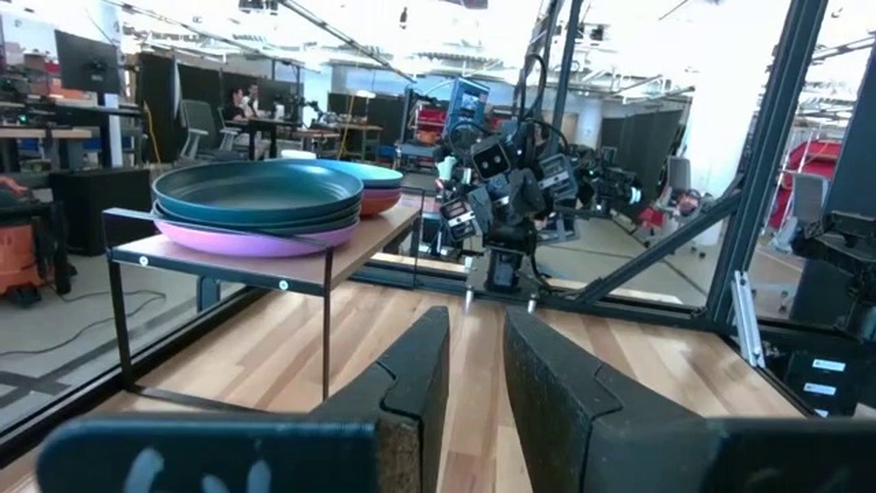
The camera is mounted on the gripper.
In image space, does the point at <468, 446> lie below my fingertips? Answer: Yes.
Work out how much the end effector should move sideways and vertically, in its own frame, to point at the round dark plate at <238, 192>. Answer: Move 22.5cm to the left and 4.6cm down.
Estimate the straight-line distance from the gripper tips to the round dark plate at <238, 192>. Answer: Distance is 42.8cm.
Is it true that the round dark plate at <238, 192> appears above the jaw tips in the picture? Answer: Yes.
